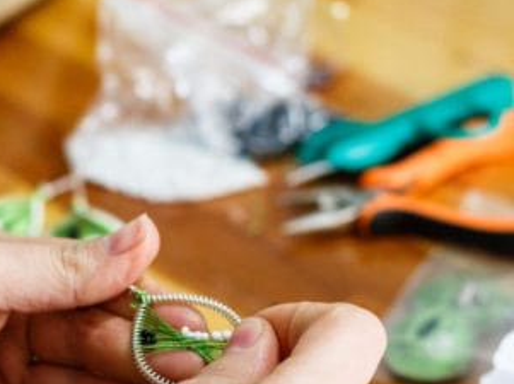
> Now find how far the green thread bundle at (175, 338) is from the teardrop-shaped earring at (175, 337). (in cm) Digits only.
0.1
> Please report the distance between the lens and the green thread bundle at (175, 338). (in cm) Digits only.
90.6
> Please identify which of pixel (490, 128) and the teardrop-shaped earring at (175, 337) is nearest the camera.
teardrop-shaped earring at (175, 337)
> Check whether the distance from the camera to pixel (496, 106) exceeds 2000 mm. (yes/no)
No
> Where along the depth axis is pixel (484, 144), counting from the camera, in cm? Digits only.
117.9
